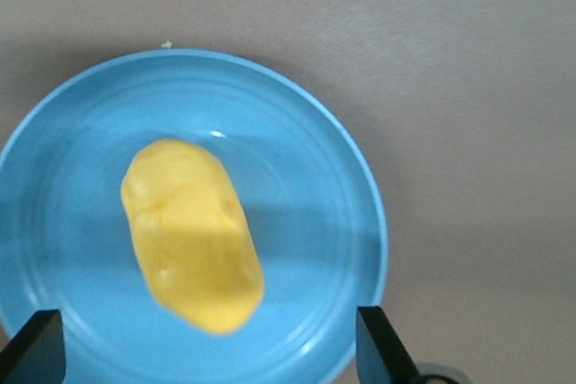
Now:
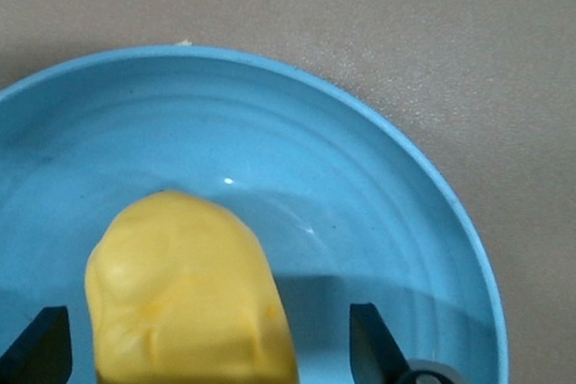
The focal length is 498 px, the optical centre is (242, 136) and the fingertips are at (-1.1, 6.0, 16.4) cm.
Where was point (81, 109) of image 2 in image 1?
[106, 93]
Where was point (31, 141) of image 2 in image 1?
[76, 117]
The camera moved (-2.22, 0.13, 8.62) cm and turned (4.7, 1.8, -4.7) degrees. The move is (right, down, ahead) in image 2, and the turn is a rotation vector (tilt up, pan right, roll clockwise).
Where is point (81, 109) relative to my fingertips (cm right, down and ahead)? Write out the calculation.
Match in image 1: (106, 93)
Lens distortion: small
Without the rotation = (106, 93) rotated by (-4.7, -1.8, 4.7) degrees = (92, 122)
Parallax in y = 122 − 109 = 13 px
Pixels from centre = 122 − 136 = -14 px
Depth = (focal length × move down − pixels from centre × move ahead) ÷ parallax = (498 × 0.13 − (-14) × 8.62) ÷ 13 = (64.74 − (-120.68)) ÷ 13 = 185.42 ÷ 13 = 14.3 cm
Right of the camera = (x − centre x) × depth ÷ focal length = (81 − 242) × 14.3 ÷ 498 = -4.6 cm
Down from the camera = (y − centre y) × depth ÷ focal length = (109 − 136) × 14.3 ÷ 498 = -0.8 cm
Offset = (right, down, depth) − fingertips = (-4.6, -0.8, 14.3) − (-1.1, 6.0, 16.4) = (-3.5, -6.8, -2.1) cm
Would the fingertips close on that exact spot? no
